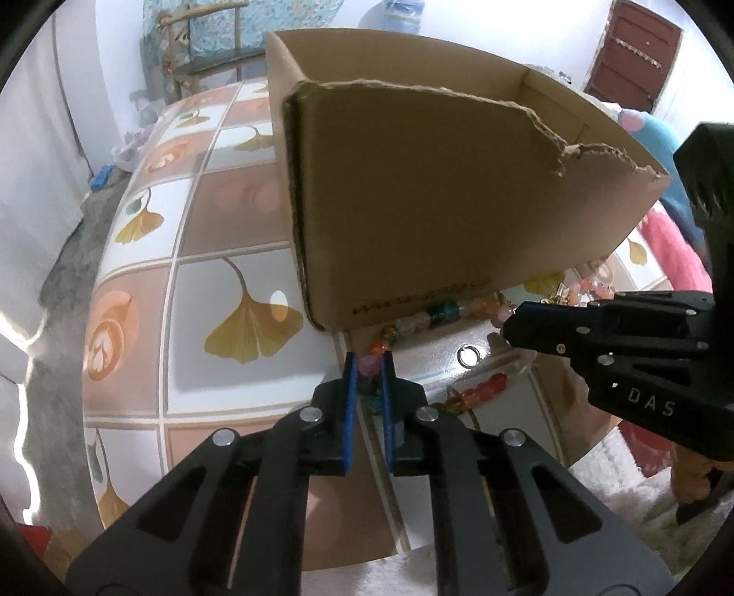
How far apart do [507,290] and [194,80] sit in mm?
1184

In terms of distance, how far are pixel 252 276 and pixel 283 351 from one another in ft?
0.16

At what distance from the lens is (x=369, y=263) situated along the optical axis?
0.09 metres

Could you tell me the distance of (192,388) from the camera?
0.11m

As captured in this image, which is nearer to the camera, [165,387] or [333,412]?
[333,412]

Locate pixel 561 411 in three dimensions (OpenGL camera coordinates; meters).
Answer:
(0.110, -0.068, -0.123)

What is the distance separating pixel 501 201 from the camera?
0.08 meters

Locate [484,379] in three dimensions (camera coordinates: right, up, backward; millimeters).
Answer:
(59, -45, -132)

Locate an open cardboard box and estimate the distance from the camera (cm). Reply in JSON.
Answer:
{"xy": [413, 206], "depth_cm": 7.5}

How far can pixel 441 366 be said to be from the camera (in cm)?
13.4

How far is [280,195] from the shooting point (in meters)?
0.19

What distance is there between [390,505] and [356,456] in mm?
28

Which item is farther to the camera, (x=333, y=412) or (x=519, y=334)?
(x=519, y=334)

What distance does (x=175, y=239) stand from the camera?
0.15 m

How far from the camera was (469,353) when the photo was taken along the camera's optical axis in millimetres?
139

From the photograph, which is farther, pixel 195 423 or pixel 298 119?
pixel 195 423

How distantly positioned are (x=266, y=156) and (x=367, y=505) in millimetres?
257

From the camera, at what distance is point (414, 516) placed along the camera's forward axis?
9.3 centimetres
